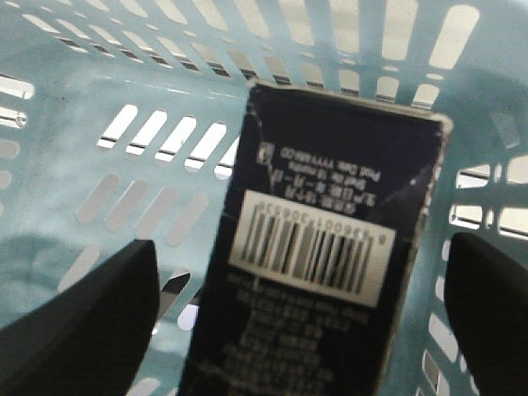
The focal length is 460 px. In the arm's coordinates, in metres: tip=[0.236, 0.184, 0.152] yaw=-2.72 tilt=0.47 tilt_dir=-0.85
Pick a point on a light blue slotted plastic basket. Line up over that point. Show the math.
Light blue slotted plastic basket: at (123, 35)
Where the gripper would land: (300, 272)
Gap right in the picture ≈ -0.092 m
Gap up in the picture ≈ 0.090 m
Picture right, in the arm's axes = (cos(yaw), sin(yaw)) = (cos(-2.72), sin(-2.72)) = (-0.912, -0.409)
Picture up, in the arm's axes = (-sin(yaw), cos(yaw)) = (0.409, -0.912)
Move = gap right × picture right + gap up × picture up = -0.092 × (-0.912, -0.409) + 0.090 × (0.409, -0.912) = (0.121, -0.044) m
New position = tip + move = (0.236, 0.184) + (0.121, -0.044) = (0.357, 0.140) m
Length of the move = √(0.121² + (-0.044)²) = 0.129 m
Lined up before moving (within 0.02 m)? 0.129 ≥ 0.02, so no
